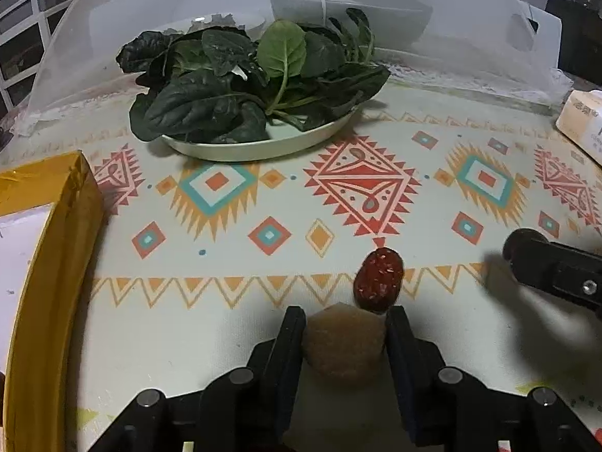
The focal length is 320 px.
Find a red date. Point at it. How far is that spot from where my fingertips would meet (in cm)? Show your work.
Where the fingertips would meet: pixel (345, 315), depth ~ 13.1 cm
Red date: pixel (380, 280), depth ~ 13.3 cm
Forward = object depth - fingertip depth = 13.3 - 13.1 = 0.2 cm
Right of the fingertips ~ 1.5 cm
Down from the fingertips ~ -1.5 cm
Total distance = sqrt(forward**2 + right**2 + down**2) = sqrt(0.2**2 + 1.5**2 + (-1.5)**2) = 2.1 cm
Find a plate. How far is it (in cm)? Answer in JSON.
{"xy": [268, 146], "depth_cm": 18.3}
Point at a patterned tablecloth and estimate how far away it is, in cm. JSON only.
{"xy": [451, 213], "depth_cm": 18.5}
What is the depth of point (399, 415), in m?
0.111
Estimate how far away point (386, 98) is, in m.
0.274
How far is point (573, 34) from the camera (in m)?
0.915
